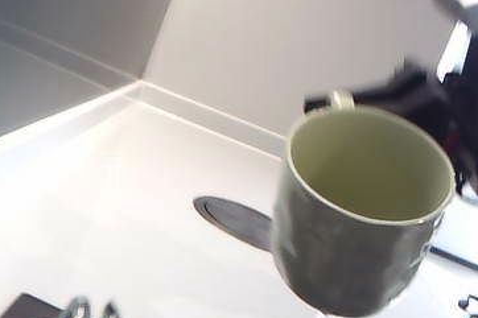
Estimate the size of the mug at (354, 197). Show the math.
Actual size ≈ 12.3 cm
Edges: (307, 301), (393, 115)
Size in the image = √((393 - 307)² + (301 - 115)²) = 205 px
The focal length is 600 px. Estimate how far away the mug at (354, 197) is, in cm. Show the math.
Distance = focal length × actual size / size in the image = 600 × 12.3 / 205 = 36.0 cm
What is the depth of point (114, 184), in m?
0.826
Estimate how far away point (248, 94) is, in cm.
138.7
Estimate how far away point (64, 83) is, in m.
0.847
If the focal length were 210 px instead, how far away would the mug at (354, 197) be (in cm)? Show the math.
Distance = focal length × actual size / size in the image = 210 × 12.3 / 205 = 12.6 cm
